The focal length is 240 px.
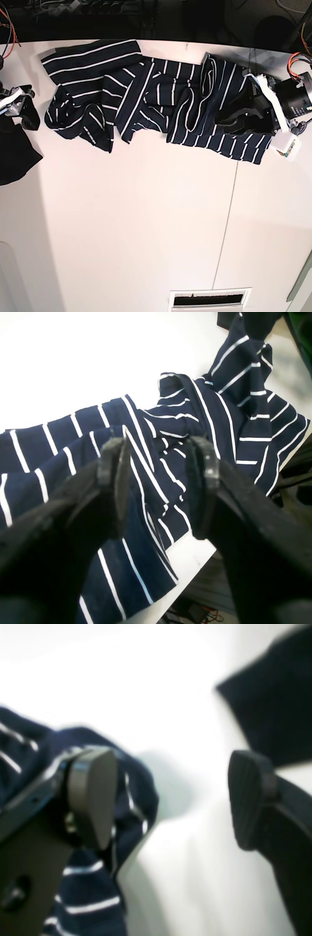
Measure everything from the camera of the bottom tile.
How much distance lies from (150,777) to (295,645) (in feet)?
0.525

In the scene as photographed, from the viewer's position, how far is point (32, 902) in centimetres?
7.2

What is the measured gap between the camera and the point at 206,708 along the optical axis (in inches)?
7.95

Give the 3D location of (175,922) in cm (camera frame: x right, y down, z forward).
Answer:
(1.5, 10.7, 17.8)

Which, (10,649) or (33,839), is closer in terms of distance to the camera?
(33,839)

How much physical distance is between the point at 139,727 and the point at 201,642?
0.097m

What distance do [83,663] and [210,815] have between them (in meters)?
0.205

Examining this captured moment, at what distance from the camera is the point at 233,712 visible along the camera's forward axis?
193mm

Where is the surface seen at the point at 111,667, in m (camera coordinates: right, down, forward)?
(-0.045, -0.114, 0.243)

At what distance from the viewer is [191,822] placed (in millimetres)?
188

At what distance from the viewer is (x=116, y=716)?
229mm

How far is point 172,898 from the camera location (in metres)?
0.182

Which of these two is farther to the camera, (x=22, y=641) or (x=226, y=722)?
(x=22, y=641)

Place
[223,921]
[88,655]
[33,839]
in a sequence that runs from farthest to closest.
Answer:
[88,655] → [223,921] → [33,839]

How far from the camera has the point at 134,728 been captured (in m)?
0.221

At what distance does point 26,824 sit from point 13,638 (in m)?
0.326

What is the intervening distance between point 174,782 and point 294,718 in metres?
0.106

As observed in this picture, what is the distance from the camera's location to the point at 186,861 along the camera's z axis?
0.601 feet

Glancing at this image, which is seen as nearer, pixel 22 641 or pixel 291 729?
pixel 291 729

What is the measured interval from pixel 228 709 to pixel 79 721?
14.5 centimetres

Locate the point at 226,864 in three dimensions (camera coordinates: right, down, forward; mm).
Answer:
(53, 63, 174)

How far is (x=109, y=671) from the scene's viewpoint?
0.243m

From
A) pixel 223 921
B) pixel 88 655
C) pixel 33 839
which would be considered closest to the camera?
pixel 33 839
